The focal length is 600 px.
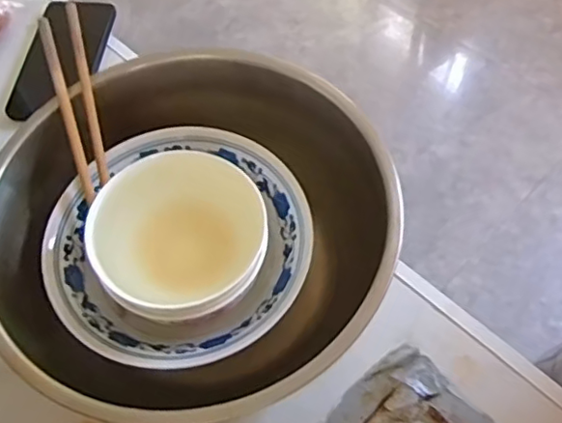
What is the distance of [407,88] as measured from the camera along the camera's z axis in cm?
153.6

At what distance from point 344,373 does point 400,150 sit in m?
1.059

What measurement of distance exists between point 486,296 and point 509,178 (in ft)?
0.980

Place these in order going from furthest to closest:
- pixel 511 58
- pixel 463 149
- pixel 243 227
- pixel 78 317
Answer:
pixel 511 58 > pixel 463 149 > pixel 243 227 > pixel 78 317

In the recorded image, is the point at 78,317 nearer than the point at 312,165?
Yes

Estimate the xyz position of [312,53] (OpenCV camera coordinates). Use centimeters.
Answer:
(8.5, -42.6, 161.1)

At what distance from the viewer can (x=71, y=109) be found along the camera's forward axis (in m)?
0.461

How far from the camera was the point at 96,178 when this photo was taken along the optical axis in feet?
1.545

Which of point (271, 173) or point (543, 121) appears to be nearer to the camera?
point (271, 173)

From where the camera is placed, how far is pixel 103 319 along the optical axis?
1.426 ft

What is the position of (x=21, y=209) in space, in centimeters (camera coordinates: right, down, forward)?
(-19.1, -0.2, 44.3)

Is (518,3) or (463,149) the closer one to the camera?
(463,149)

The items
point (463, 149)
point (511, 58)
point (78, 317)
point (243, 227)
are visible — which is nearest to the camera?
point (78, 317)

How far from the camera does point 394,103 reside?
1.518 meters

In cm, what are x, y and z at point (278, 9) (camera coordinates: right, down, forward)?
(-0.7, -56.5, 166.9)

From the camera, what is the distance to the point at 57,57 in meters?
0.463

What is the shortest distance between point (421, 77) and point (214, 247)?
1236 mm

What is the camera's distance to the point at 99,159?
475 millimetres

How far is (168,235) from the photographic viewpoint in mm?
446

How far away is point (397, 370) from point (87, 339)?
0.747 ft

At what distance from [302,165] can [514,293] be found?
90.5cm

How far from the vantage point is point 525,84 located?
1532 mm

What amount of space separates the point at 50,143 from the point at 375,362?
11.86 inches
